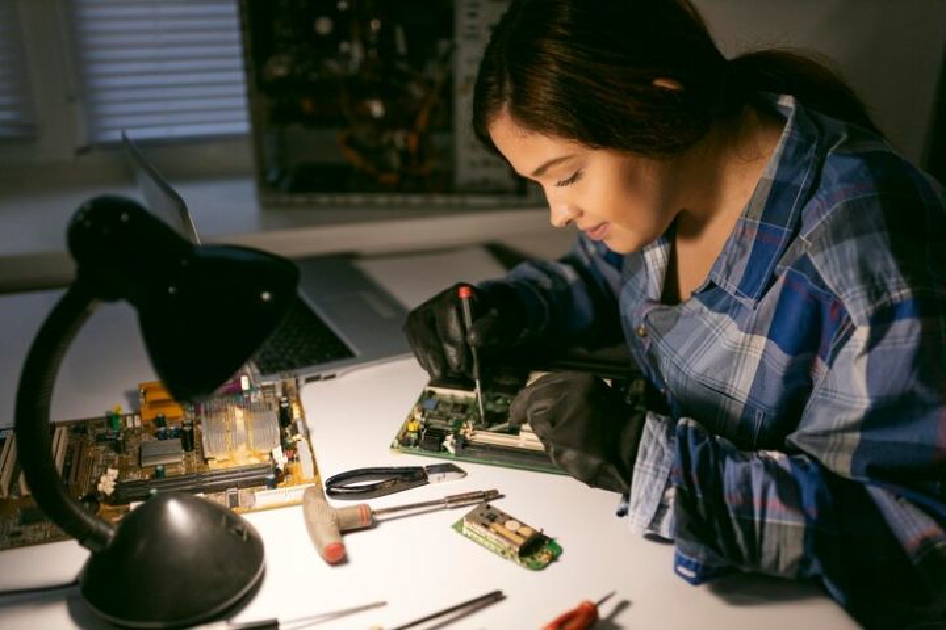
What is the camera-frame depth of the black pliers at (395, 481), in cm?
102.9
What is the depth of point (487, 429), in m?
1.121
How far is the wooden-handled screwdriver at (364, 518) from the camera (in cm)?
94.2
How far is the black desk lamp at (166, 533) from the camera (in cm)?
73.8
